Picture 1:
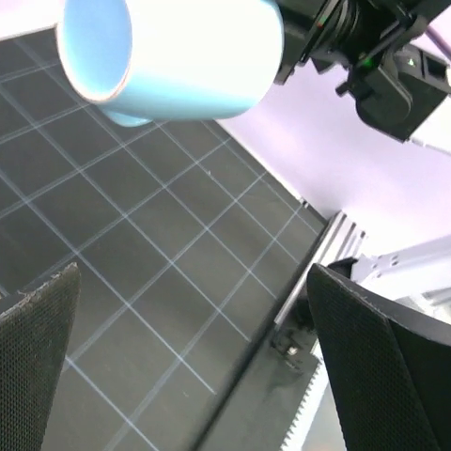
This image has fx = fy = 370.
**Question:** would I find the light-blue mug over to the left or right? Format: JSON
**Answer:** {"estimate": "left"}

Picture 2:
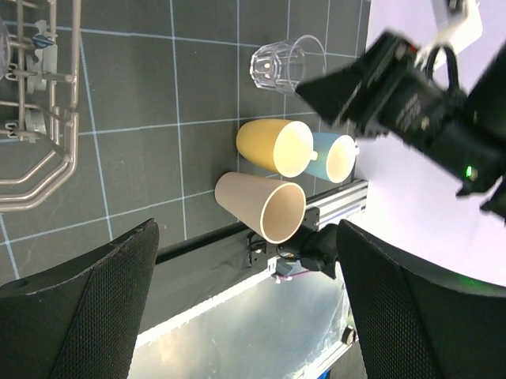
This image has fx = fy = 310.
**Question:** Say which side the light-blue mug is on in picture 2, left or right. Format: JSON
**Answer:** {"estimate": "right"}

